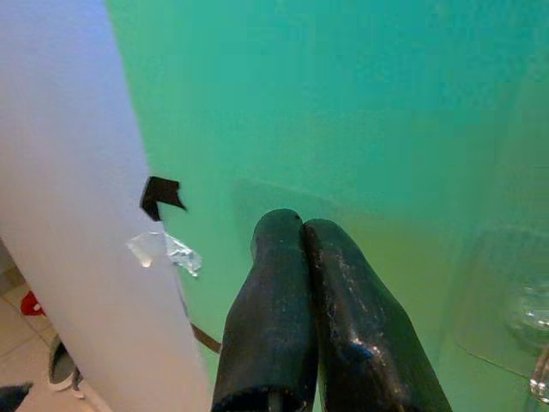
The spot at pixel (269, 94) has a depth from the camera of 0.13 m.
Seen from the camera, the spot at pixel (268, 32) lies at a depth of 0.12 m.
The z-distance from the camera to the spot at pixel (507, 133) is 0.09 m.
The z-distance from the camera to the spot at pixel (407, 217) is 0.12 m.
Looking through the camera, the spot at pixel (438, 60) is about 0.09 m away.
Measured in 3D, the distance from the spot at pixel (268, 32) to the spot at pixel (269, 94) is 0.02 m.
